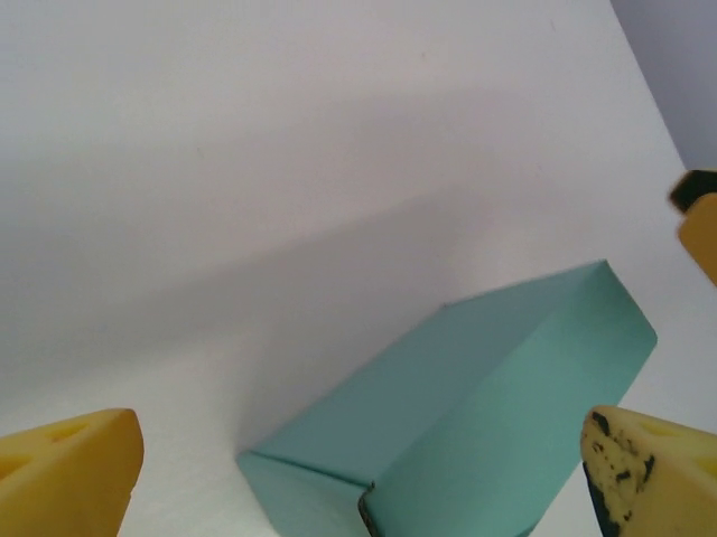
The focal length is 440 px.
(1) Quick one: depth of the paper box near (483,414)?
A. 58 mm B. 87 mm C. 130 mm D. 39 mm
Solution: C.
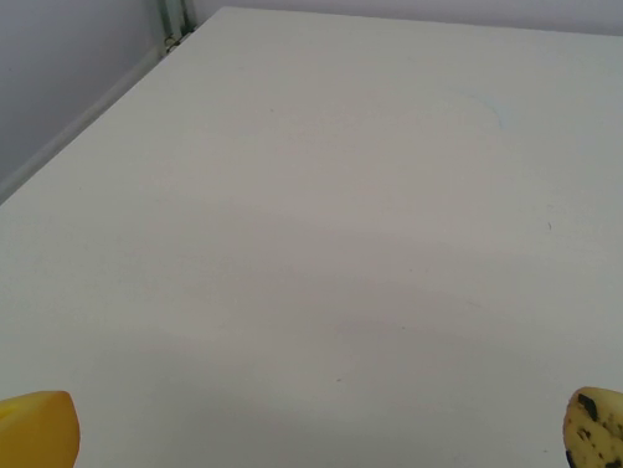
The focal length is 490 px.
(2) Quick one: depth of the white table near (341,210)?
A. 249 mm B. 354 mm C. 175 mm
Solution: A.
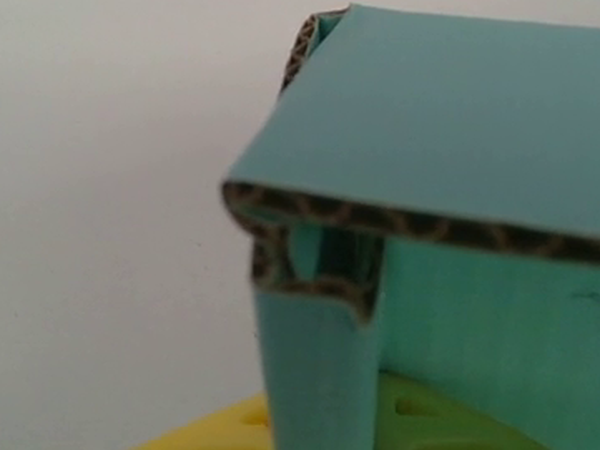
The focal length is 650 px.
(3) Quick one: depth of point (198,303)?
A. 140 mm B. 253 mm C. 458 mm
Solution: B.
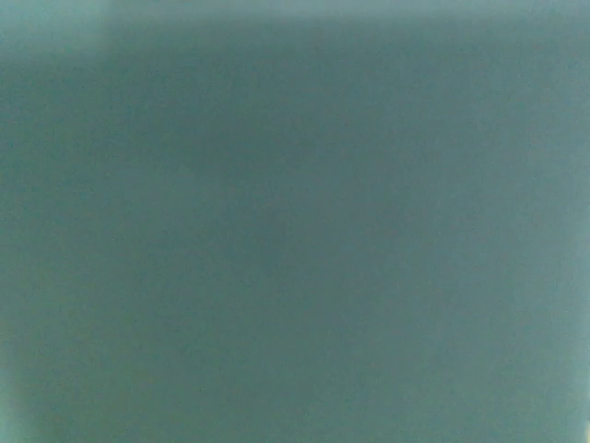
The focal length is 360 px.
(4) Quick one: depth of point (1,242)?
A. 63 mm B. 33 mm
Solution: B.
